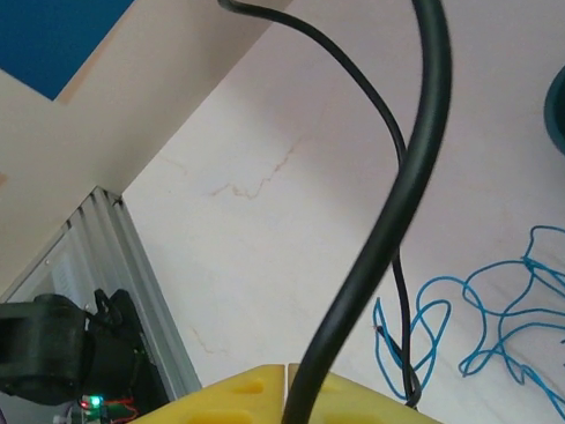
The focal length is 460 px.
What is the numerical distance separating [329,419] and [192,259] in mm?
449

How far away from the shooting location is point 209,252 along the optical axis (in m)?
0.494

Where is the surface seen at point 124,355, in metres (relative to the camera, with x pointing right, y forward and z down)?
(-0.157, 0.445, 0.142)

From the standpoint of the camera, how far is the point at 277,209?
463 millimetres

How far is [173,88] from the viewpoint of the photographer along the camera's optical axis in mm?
660

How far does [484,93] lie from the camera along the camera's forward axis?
0.382 m

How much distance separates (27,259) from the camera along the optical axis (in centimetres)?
70.4

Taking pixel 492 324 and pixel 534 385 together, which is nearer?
pixel 534 385

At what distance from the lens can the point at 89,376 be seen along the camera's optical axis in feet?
1.350

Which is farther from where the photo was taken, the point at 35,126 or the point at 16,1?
the point at 35,126

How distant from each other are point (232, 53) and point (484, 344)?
0.533 m

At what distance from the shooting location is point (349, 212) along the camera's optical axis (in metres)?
0.411

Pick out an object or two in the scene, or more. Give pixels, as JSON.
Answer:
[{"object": "blue cable", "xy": [525, 262]}, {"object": "black cable", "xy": [433, 109]}]

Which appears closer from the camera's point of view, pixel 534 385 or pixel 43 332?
pixel 534 385

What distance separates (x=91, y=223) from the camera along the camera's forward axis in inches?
25.97

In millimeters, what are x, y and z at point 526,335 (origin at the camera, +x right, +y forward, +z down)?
(159, 292, 81)

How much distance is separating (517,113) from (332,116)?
0.177 metres

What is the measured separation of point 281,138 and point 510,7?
24.7cm
